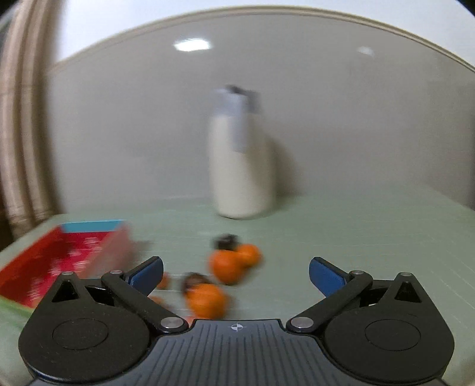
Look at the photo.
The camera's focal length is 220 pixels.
Q1. Width of the white thermos jug at x=241, y=165 please. A rough figure will do.
A1. I'd put it at 0.13 meters.

